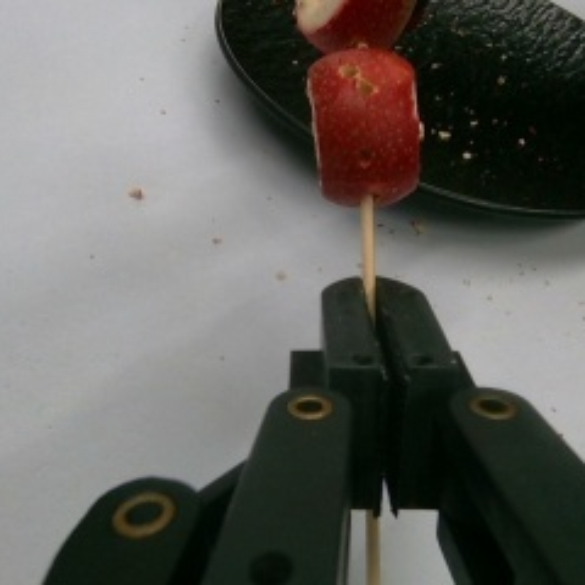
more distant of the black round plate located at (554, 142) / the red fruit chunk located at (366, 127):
black round plate
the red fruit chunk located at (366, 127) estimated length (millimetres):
25
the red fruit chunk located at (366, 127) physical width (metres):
0.017
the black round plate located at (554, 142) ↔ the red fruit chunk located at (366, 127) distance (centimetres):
17.3
